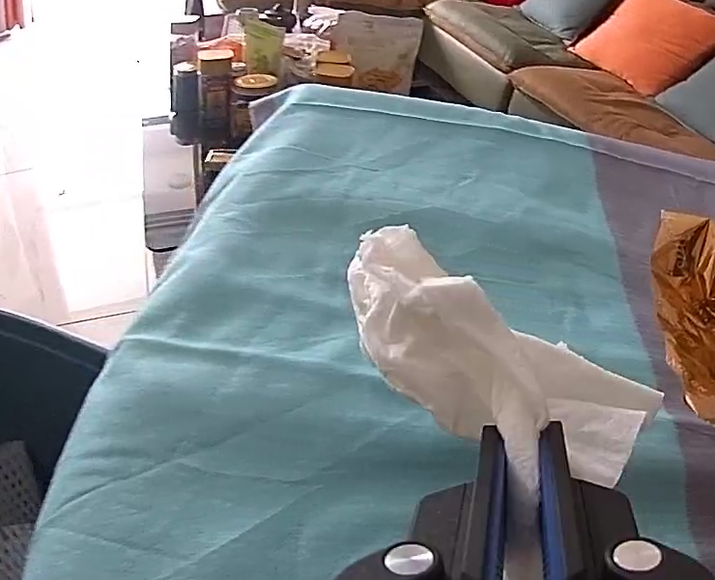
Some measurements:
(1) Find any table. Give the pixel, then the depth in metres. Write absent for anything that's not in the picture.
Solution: (278, 265), 0.27 m
